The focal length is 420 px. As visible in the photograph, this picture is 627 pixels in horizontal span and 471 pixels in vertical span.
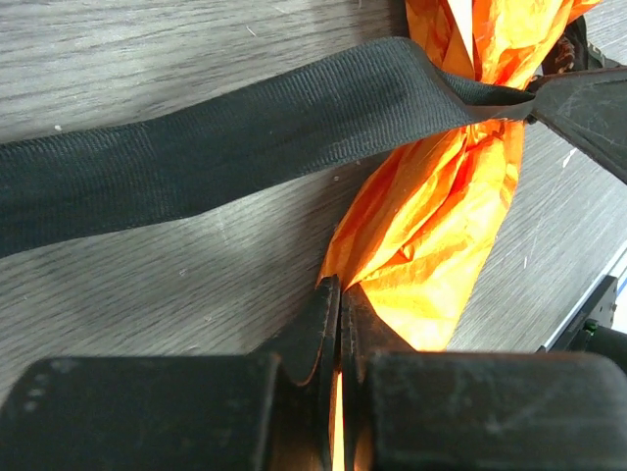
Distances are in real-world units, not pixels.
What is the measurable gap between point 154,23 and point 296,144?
0.050 meters

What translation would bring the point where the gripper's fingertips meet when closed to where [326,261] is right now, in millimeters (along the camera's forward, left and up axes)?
(3, 3, 9)

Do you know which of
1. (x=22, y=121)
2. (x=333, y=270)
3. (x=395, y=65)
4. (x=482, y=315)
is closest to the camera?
(x=22, y=121)

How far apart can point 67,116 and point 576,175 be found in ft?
1.125

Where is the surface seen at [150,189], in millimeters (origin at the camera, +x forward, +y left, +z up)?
(117, 44, 12)

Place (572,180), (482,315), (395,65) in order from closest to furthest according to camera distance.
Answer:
(395,65)
(482,315)
(572,180)

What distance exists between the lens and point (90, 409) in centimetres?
3.3

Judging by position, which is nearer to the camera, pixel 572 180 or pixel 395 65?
pixel 395 65

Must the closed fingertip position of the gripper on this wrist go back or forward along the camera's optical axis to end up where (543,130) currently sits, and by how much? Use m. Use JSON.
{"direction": "forward", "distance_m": 0.117}

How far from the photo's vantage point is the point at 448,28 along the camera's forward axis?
0.145 meters

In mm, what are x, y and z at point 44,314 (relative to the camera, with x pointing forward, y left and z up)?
(109, 66, -19)

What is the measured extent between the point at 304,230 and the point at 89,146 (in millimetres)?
74

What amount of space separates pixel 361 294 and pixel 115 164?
7.5cm

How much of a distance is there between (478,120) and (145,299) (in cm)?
11.8

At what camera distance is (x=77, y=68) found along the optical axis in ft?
0.336

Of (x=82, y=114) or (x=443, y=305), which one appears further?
(x=443, y=305)

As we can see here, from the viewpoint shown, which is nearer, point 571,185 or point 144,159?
point 144,159

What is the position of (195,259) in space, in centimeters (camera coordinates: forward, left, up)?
(13.1, 3.5, -0.7)

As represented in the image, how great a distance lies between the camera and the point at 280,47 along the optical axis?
0.135 meters

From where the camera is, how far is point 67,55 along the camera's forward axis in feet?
0.331

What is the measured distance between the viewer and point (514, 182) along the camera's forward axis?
0.523ft

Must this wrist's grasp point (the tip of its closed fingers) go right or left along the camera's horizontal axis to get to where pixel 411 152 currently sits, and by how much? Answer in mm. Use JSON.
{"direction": "right", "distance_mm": 28}

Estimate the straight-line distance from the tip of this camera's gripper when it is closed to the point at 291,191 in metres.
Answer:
0.037

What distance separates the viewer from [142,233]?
12.0cm

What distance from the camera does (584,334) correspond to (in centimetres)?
37.0

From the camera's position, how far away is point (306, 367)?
0.241 feet

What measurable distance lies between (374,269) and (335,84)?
0.059m
